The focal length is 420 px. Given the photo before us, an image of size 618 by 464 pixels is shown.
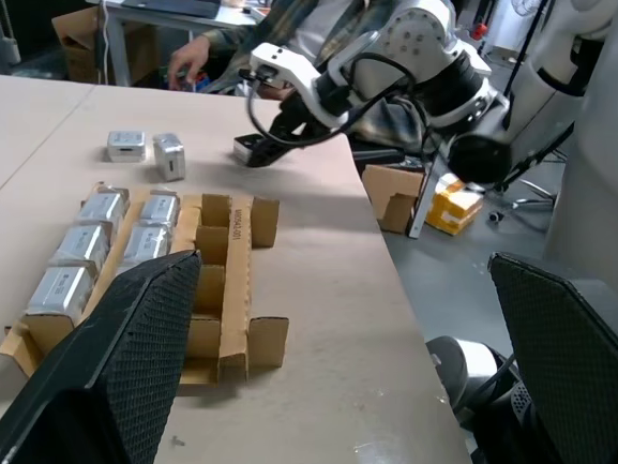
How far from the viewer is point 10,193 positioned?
406 millimetres

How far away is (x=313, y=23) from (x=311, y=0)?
4.5 centimetres

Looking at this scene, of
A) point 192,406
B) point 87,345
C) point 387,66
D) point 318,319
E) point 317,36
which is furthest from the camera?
point 317,36

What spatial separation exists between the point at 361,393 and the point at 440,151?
27.7 centimetres

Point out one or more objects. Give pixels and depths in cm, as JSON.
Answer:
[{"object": "person", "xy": [316, 9], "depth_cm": 93.4}]

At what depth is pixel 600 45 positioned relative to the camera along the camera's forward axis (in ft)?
1.04

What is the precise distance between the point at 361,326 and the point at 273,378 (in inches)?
3.34

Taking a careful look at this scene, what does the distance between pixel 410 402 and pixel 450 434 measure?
30 mm

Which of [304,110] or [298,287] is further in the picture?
[304,110]

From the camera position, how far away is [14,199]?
1.304 feet

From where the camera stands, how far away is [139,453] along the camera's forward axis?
0.07 metres

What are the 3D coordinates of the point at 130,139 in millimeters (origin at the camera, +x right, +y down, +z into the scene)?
(-209, -108, 490)

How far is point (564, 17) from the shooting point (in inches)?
12.97

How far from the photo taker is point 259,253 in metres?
0.38

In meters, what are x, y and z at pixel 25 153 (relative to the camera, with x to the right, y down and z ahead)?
(-0.322, -0.089, 0.471)

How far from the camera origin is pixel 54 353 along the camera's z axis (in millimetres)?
62

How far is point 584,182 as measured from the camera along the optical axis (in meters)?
0.29

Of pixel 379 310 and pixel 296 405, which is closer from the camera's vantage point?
pixel 296 405
